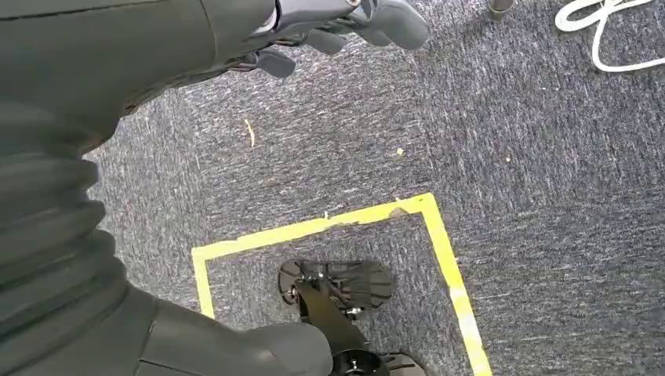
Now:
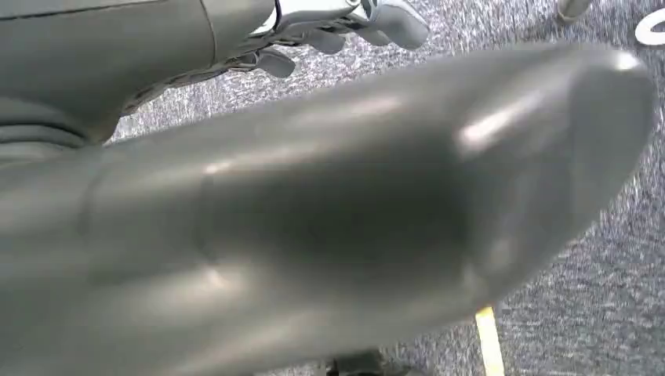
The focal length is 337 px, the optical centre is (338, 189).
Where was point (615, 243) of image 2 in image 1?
[564, 209]
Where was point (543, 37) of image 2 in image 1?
[480, 30]
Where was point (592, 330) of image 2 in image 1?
[554, 292]
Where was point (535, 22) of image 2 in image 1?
[471, 18]
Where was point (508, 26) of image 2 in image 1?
[448, 23]
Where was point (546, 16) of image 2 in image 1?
[479, 12]
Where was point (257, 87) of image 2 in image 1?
[219, 98]
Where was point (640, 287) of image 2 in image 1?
[589, 246]
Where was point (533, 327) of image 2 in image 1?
[503, 297]
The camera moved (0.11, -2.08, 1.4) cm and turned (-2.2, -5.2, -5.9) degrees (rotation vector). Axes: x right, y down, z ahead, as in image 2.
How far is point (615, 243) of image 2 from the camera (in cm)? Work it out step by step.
In image 1: (564, 209)
Lens distortion: small
Corrected for the turn = (564, 209) rotated by (2.2, 5.2, 5.9) degrees = (608, 223)
Disparity in y = 223 − 243 = -20 px
Pixels from centre = 223 − 189 = 34 px
Depth = (focal length × move down − pixels from centre × move ahead) / disparity = (337 × (-2.08) − 34 × 1.4) / (-20) = (-700.96 − 47.6) / (-20) = -748.56 / (-20) = 37.4 cm
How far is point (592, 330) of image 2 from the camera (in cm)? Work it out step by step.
In image 1: (554, 292)
Lens distortion: small
Corrected for the turn = (554, 292) rotated by (2.2, 5.2, 5.9) degrees = (585, 308)
Disparity in y = 308 − 330 = -22 px
Pixels from centre = 308 − 189 = 119 px
Depth = (focal length × move down − pixels from centre × move ahead) / disparity = (337 × (-2.08) − 119 × 1.4) / (-22) = (-700.96 − 166.6) / (-22) = -867.56 / (-22) = 39.4 cm
